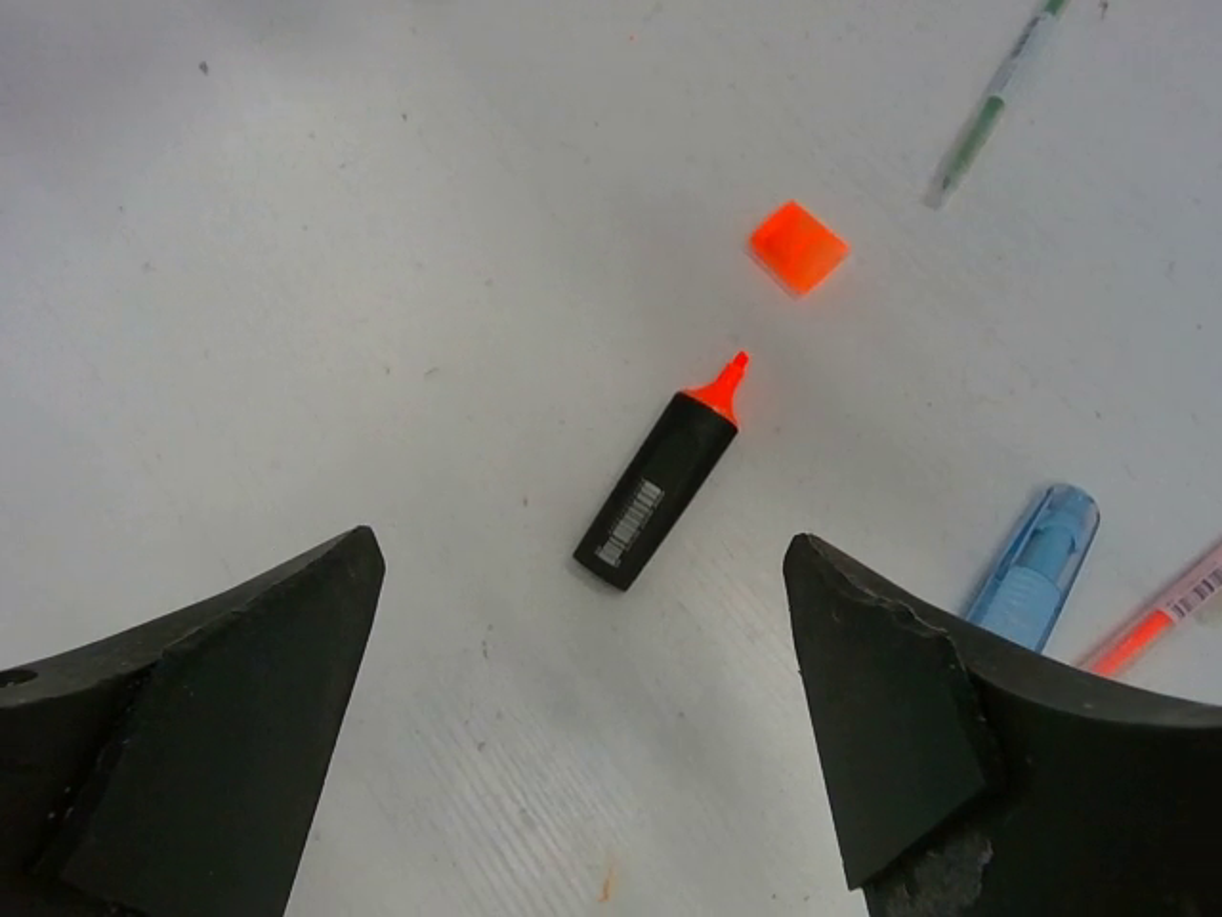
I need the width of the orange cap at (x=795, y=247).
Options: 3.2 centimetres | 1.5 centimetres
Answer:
3.2 centimetres
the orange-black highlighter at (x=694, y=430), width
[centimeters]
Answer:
2.6 centimetres
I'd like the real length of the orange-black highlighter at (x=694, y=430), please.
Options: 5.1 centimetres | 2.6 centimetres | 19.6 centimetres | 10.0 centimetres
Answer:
10.0 centimetres
